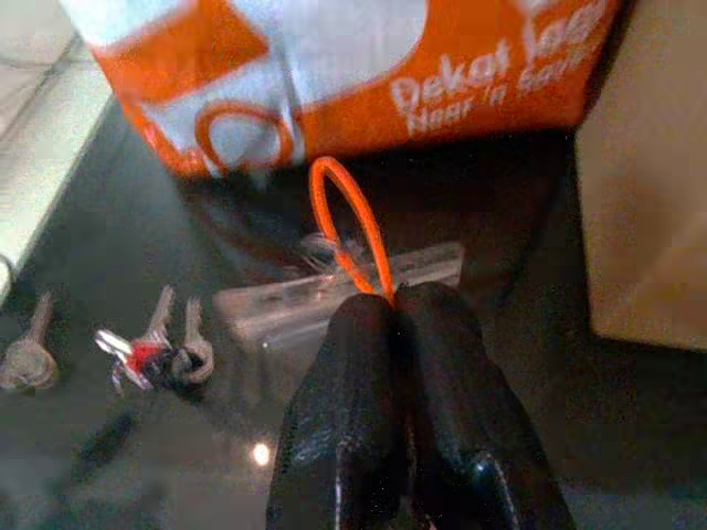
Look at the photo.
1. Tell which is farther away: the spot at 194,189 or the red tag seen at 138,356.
spot at 194,189
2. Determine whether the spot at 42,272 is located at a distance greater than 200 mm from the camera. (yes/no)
Yes
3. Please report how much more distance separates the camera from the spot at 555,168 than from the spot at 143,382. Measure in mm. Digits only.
38
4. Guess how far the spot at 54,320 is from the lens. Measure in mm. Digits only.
245
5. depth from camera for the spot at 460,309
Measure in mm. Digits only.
84
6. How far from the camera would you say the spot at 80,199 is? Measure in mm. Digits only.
299
